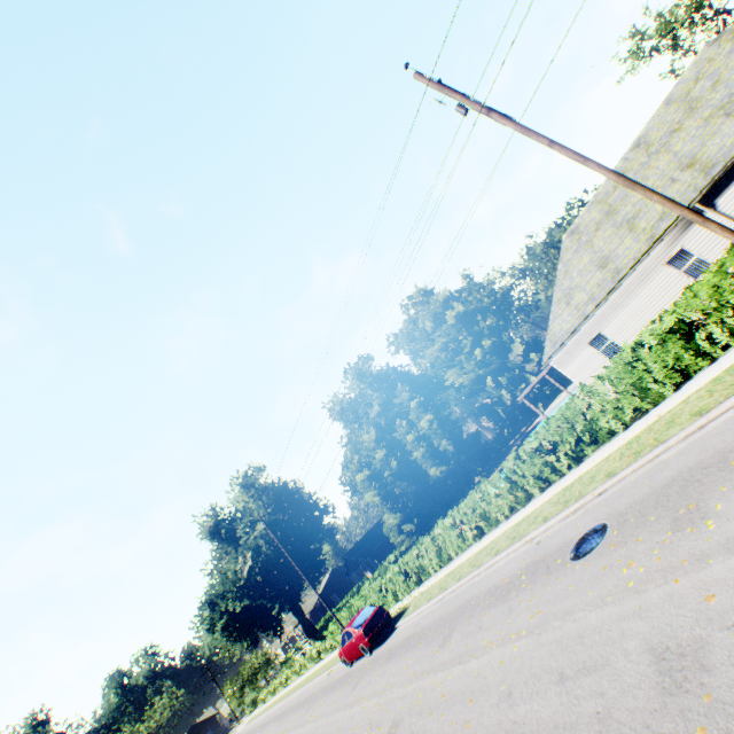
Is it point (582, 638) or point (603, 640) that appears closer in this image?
point (603, 640)

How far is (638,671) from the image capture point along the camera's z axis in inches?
172

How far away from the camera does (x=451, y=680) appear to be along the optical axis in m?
8.39

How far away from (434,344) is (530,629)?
1913 inches

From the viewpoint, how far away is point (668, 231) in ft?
53.4

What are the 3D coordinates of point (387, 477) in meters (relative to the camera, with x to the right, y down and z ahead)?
(2.19, 12.09, 40.09)

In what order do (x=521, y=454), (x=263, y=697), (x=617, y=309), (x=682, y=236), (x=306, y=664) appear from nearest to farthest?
1. (x=521, y=454)
2. (x=682, y=236)
3. (x=617, y=309)
4. (x=306, y=664)
5. (x=263, y=697)

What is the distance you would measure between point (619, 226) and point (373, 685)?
23739mm

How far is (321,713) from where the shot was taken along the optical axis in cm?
1700

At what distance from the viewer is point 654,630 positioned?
4656 millimetres

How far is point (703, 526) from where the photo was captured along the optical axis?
5.38 metres

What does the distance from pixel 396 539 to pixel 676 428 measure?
3476 cm

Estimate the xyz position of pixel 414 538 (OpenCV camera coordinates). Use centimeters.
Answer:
(473, 1702, 3644)

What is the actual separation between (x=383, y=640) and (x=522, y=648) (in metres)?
14.3

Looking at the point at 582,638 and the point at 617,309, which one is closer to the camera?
the point at 582,638

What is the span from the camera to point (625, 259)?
18.1 meters

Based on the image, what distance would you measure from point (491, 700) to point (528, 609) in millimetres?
2086

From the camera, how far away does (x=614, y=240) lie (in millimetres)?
19266

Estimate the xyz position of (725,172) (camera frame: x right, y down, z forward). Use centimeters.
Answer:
(1460, -792, 1495)

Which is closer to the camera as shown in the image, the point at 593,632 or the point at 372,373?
the point at 593,632

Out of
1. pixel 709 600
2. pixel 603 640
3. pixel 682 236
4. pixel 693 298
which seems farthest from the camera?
pixel 682 236

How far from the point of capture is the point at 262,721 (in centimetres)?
3731

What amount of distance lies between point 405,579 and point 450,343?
112 feet
